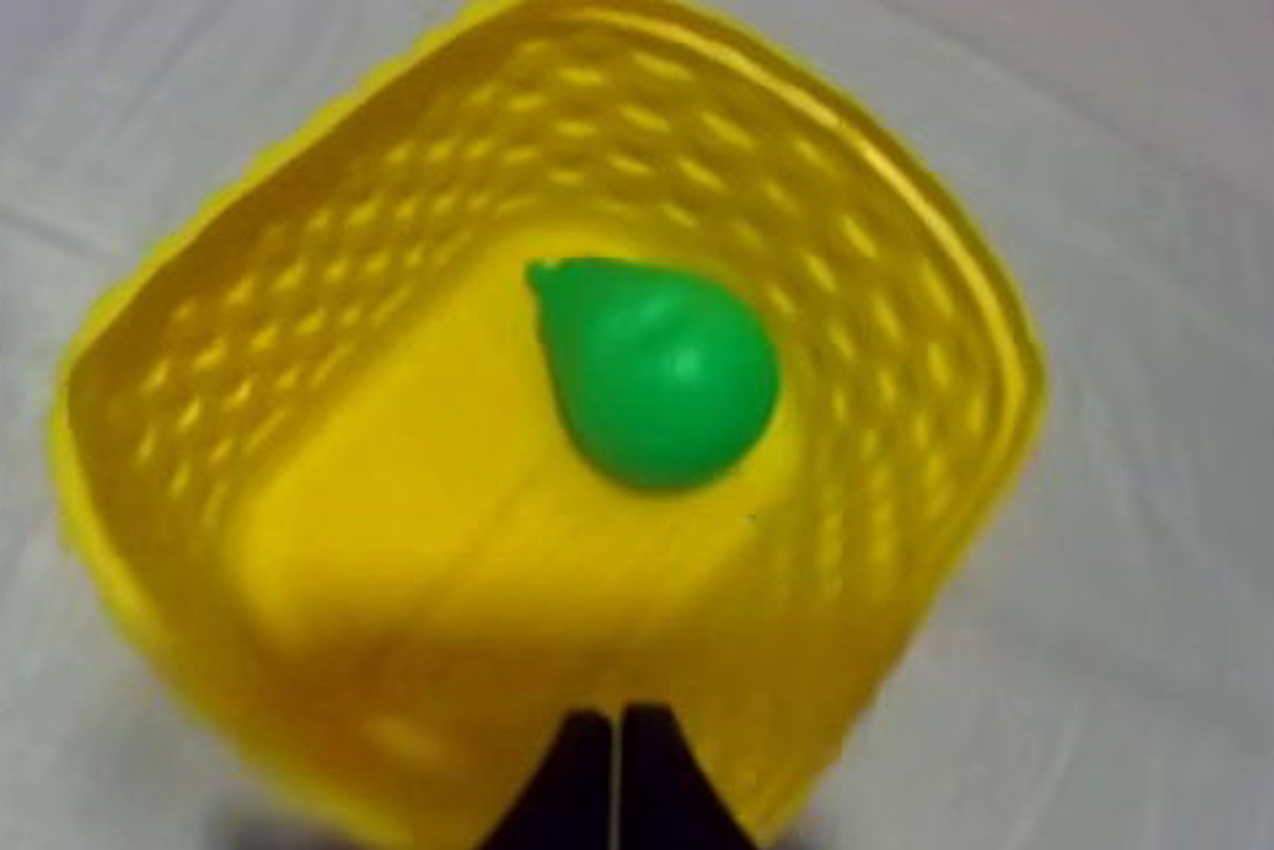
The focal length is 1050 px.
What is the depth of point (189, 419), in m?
0.246
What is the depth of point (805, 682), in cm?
23.8
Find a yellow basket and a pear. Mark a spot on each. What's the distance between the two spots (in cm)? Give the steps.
Yellow basket: pixel (186, 513), depth ≈ 25.5 cm
Pear: pixel (661, 374), depth ≈ 27.6 cm
Difference in the image plane ≈ 13.0 cm
Depth difference = 27.6 − 25.5 = 2.1 cm
Distance = √(difference in the image plane² + depth difference²) = √(13.0² + 2.1²) = 13.2 cm
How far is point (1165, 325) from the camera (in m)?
0.394
